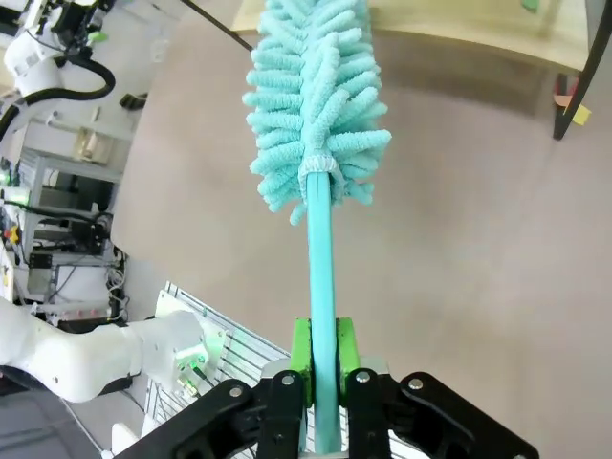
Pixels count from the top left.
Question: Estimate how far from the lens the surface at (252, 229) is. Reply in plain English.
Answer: Seen from the camera, the surface at (252, 229) lies at a depth of 536 mm.

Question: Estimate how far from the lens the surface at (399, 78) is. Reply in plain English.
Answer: Seen from the camera, the surface at (399, 78) lies at a depth of 437 mm.

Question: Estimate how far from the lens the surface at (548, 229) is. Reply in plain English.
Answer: Seen from the camera, the surface at (548, 229) lies at a depth of 339 mm.

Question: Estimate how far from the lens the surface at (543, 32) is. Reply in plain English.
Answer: Seen from the camera, the surface at (543, 32) lies at a depth of 211 mm.

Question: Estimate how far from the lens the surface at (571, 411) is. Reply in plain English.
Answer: Seen from the camera, the surface at (571, 411) lies at a depth of 300 mm.

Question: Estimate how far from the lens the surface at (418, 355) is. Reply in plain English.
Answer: Seen from the camera, the surface at (418, 355) lies at a depth of 407 mm.

